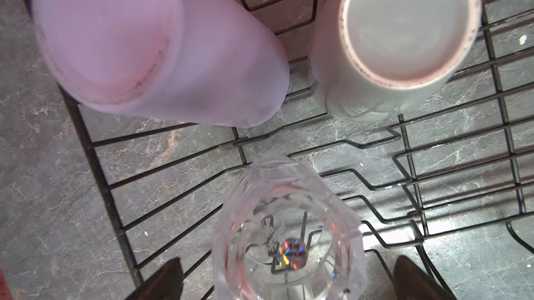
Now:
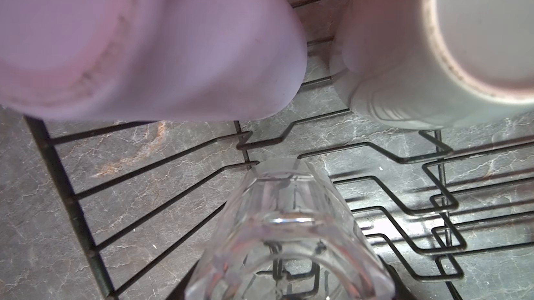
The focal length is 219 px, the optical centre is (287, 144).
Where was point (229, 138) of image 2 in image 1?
[229, 145]
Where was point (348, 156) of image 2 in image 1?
[333, 155]
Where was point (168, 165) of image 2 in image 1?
[177, 173]
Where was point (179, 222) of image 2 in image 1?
[187, 224]
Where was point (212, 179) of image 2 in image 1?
[213, 181]
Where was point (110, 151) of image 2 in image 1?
[126, 164]
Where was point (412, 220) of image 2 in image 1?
[393, 209]
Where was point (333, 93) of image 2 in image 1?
[314, 102]
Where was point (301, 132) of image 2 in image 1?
[290, 137]
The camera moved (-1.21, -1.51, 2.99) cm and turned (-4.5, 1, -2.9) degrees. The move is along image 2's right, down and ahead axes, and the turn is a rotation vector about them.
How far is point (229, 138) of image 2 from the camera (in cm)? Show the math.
Match in image 1: (229, 145)
Lens distortion: small
Without the rotation = (229, 145) rotated by (4.5, -1, 2.9) degrees = (225, 125)
Shift in y = 125 - 138 = -13 px
Pixels from centre = 125 - 144 = -19 px
Depth = (focal length * move down - pixels from centre * move ahead) / shift = (219 * (-1.51) - (-19) * 2.99) / (-13) = (-330.69 - (-56.81)) / (-13) = -273.88 / (-13) = 21.1 cm
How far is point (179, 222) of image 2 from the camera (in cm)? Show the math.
Match in image 1: (187, 224)
Lens distortion: small, but non-square pixels can throw off triangulation
Depth ≈ 22.9 cm
